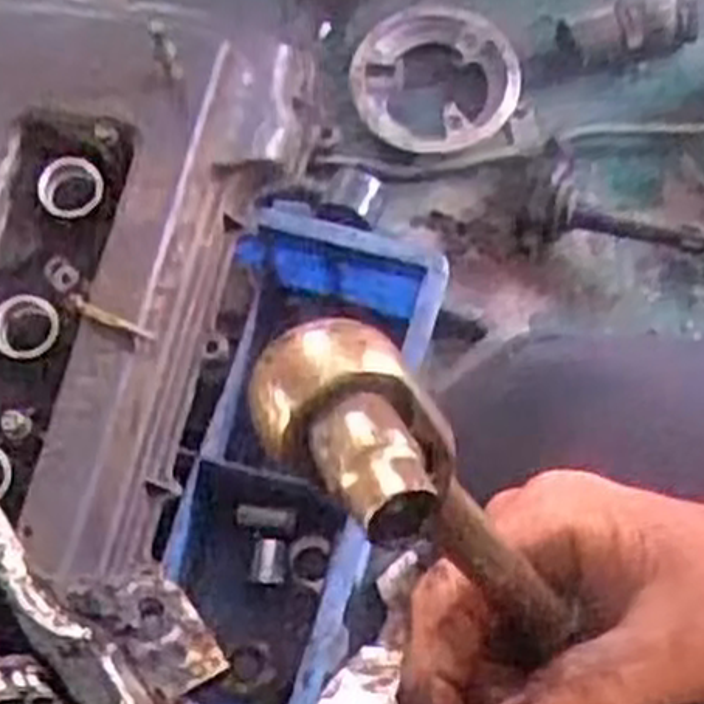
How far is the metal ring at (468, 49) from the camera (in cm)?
92.8
